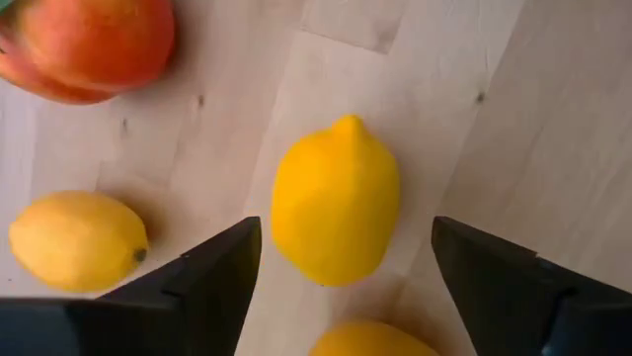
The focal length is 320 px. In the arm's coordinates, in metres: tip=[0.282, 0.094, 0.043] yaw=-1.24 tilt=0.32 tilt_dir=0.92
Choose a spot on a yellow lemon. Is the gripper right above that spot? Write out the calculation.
Yellow lemon: at (336, 198)
Going straight down, the gripper lands at: (350, 230)
Offset right in the picture ≈ -0.004 m
Offset up in the picture ≈ 0.012 m
Picture right, in the arm's axes = (cos(yaw), sin(yaw)) = (cos(-1.24), sin(-1.24)) = (0.325, -0.946)
Picture up, in the arm's axes = (-sin(yaw), cos(yaw)) = (0.946, 0.325)
Move = offset right × picture right + offset up × picture up = -0.004 × (0.325, -0.946) + 0.012 × (0.946, 0.325) = (0.010, 0.008) m
Target = tip + move = (0.282, 0.094) + (0.010, 0.008) = (0.292, 0.102) m
Length of the move = √(0.010² + 0.008²) = 0.013 m
Lined up (within 0.02 m)? 0.013 < 0.02, so yes
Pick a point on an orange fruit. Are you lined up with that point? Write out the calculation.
Orange fruit: at (89, 44)
Going straight down, the gripper lands at: (350, 230)
Offset right in the picture ≈ -0.099 m
Offset up in the picture ≈ 0.071 m
Picture right, in the arm's axes = (cos(yaw), sin(yaw)) = (cos(-1.24), sin(-1.24)) = (0.325, -0.946)
Picture up, in the arm's axes = (-sin(yaw), cos(yaw)) = (0.946, 0.325)
Move = offset right × picture right + offset up × picture up = -0.099 × (0.325, -0.946) + 0.071 × (0.946, 0.325) = (0.035, 0.117) m
Target = tip + move = (0.282, 0.094) + (0.035, 0.117) = (0.317, 0.211) m
Length of the move = √(0.035² + 0.117²) = 0.122 m
Lined up (within 0.02 m)? 0.122 ≥ 0.02, so no
